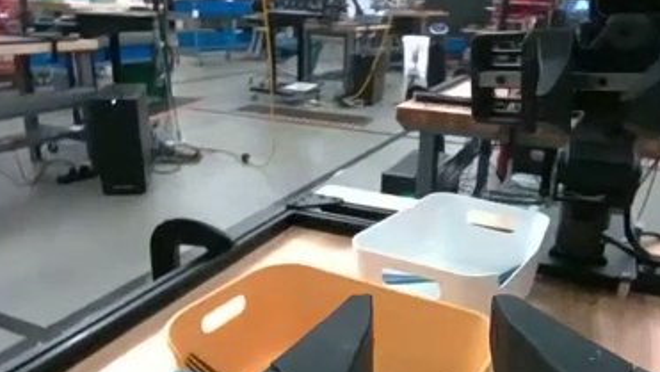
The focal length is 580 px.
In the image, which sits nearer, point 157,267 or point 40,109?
point 157,267

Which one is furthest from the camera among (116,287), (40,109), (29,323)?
(40,109)

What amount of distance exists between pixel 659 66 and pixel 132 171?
3587mm

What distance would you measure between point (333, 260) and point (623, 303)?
324mm

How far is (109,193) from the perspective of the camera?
3565 mm

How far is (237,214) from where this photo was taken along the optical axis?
10.592ft

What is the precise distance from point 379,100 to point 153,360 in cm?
540.4

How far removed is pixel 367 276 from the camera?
1.659 feet

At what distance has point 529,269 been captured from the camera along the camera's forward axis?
0.553 m

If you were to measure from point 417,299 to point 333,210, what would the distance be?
39.0 cm

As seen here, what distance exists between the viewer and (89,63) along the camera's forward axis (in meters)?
4.035

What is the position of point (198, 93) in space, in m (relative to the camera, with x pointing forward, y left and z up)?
(5.852, 1.268, 0.895)

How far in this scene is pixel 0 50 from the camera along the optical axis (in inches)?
133.23

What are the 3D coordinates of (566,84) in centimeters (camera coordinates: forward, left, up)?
(30.3, -12.8, 5.5)

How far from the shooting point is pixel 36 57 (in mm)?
4052

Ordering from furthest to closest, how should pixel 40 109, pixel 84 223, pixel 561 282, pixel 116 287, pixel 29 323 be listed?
pixel 40 109
pixel 84 223
pixel 116 287
pixel 29 323
pixel 561 282

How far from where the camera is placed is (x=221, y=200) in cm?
345.3

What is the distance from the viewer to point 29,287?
96.09 inches

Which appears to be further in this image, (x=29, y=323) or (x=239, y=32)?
(x=239, y=32)

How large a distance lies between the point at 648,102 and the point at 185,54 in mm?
6073

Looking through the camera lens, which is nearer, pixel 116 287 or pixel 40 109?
pixel 116 287

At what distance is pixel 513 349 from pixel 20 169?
4.426m

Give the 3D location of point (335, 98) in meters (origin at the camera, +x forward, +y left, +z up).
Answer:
(5.779, -0.068, 0.852)
